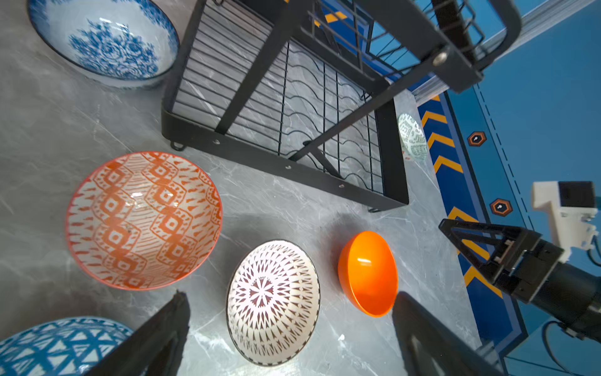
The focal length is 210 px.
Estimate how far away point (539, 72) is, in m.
0.538
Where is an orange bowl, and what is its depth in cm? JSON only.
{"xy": [368, 274], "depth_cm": 36.5}
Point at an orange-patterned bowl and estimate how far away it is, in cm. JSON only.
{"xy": [145, 213], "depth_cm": 23.0}
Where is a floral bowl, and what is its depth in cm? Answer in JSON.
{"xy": [115, 39], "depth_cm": 25.5}
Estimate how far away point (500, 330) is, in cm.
55.6
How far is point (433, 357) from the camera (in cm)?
7.4
